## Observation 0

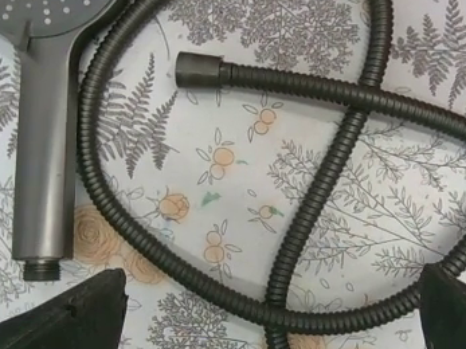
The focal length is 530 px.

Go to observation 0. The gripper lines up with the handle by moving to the left.
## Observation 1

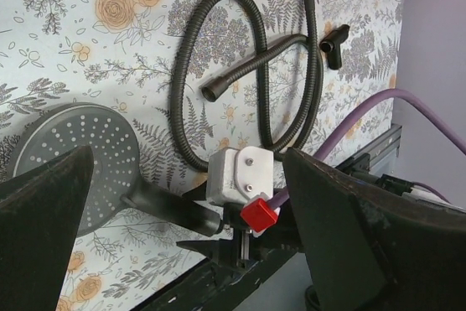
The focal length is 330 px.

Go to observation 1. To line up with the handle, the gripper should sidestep left.
